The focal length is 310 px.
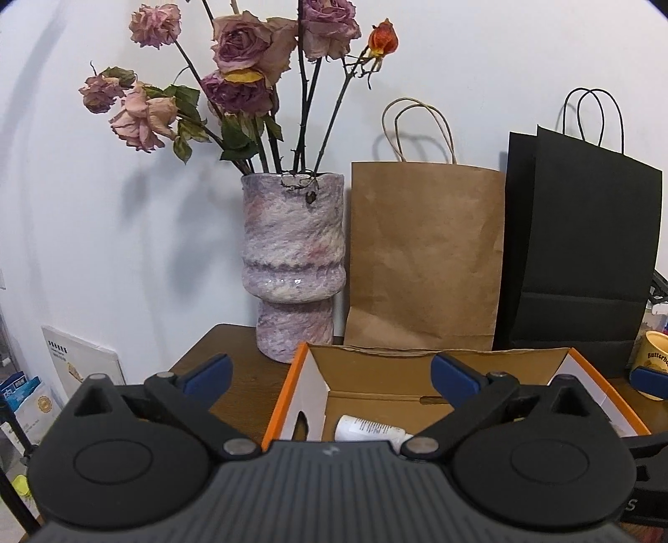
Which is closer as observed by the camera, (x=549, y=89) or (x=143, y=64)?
(x=549, y=89)

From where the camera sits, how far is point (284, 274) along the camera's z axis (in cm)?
35.0

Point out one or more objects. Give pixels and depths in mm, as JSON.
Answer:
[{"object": "white tube", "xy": [368, 428], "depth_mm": 256}, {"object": "brown paper bag", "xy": [422, 255], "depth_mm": 381}, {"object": "black paper bag", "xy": [580, 259], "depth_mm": 301}]

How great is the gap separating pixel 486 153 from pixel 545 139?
0.114 metres

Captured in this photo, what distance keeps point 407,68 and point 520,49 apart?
0.197 meters

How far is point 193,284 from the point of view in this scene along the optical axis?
1.728 ft

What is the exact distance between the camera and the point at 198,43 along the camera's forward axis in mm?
383

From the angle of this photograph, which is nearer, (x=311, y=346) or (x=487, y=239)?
(x=311, y=346)

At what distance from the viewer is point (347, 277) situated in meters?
0.442

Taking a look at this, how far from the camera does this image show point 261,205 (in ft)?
1.086

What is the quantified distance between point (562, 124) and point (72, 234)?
1010 millimetres

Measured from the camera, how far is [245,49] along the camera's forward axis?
20.0 cm

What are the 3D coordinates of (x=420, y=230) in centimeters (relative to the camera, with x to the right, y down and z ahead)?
(11.0, -6.0, 37.7)

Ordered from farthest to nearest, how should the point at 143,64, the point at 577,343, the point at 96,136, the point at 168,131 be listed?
the point at 96,136, the point at 143,64, the point at 577,343, the point at 168,131

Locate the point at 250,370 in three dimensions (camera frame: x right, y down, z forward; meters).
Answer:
(-0.107, 0.120, 0.384)

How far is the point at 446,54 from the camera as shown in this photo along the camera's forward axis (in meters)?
0.346

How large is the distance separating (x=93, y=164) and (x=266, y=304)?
51.5 cm

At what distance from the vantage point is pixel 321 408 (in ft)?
0.983
